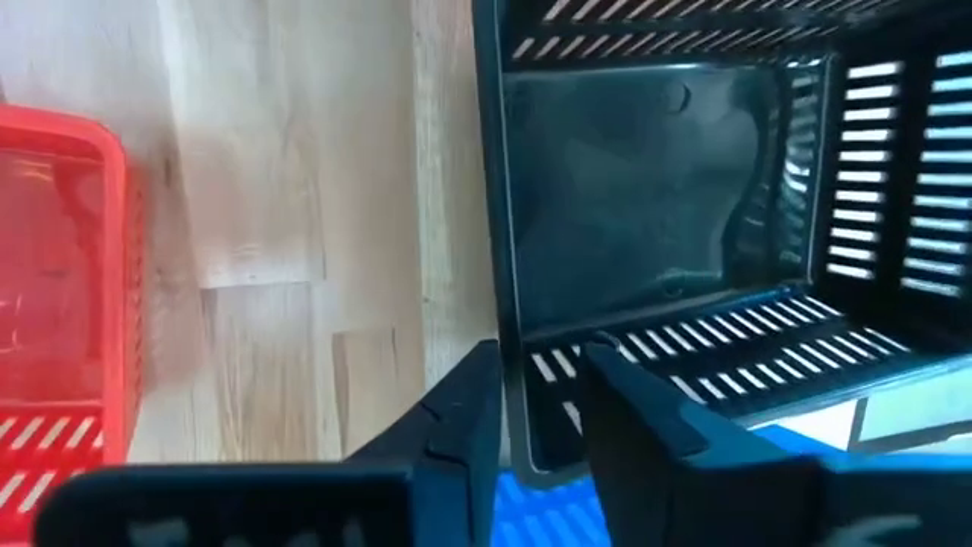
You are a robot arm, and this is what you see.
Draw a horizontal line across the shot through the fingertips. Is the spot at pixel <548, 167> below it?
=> No.
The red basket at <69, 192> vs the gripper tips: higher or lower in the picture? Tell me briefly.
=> The red basket at <69, 192> is higher in the picture.
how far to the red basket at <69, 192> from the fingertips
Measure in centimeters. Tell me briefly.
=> About 15.9 centimetres.
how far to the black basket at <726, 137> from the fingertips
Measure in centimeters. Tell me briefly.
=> About 16.0 centimetres.
